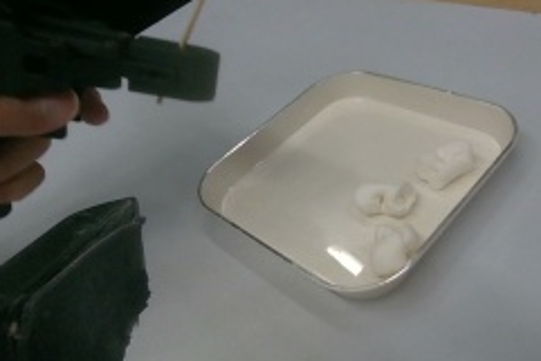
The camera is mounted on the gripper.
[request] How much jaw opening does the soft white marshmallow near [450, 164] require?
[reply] Roughly 0.020 m
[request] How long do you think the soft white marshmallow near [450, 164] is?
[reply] Roughly 0.030 m
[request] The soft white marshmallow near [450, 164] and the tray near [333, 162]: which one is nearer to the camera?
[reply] The soft white marshmallow
